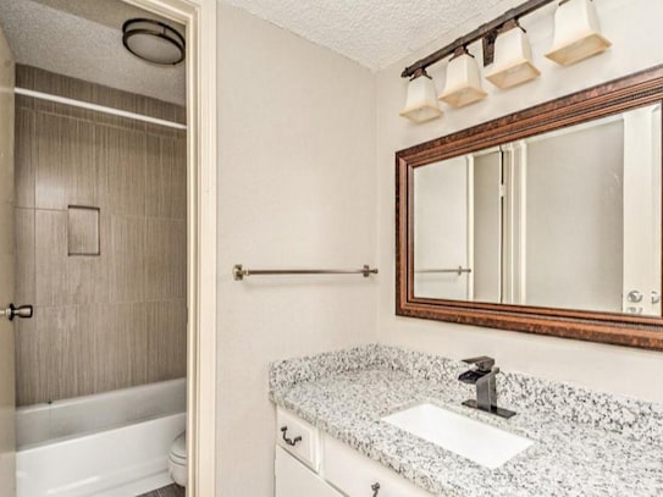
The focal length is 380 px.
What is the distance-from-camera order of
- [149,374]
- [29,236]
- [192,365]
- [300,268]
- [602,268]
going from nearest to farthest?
[602,268] < [192,365] < [300,268] < [29,236] < [149,374]

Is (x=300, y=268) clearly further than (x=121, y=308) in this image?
No

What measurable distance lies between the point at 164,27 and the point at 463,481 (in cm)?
204

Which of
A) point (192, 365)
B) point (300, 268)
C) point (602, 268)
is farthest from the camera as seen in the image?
point (300, 268)

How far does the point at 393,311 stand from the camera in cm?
178

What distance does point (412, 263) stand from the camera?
67.3 inches

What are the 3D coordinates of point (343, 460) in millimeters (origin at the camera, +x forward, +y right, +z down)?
(1153, 37, 652)

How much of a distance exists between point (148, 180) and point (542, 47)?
2351 millimetres

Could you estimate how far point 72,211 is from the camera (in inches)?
88.7

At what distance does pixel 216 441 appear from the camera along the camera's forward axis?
1.37 meters

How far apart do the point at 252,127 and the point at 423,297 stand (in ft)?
3.30

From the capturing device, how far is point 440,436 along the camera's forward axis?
1.31 metres

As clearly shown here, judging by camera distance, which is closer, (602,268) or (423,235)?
(602,268)

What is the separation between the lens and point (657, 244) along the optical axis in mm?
1019

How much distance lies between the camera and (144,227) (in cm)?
253

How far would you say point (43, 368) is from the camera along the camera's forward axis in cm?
215

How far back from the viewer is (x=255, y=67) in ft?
4.89

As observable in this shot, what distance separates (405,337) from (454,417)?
18.2 inches

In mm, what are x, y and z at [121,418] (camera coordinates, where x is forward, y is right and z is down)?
(2363, -1321, 1068)

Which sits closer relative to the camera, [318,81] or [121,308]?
[318,81]

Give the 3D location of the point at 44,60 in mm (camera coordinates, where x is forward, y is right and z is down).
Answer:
(2062, -1576, -1033)

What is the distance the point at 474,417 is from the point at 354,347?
65 cm

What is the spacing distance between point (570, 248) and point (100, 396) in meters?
2.61
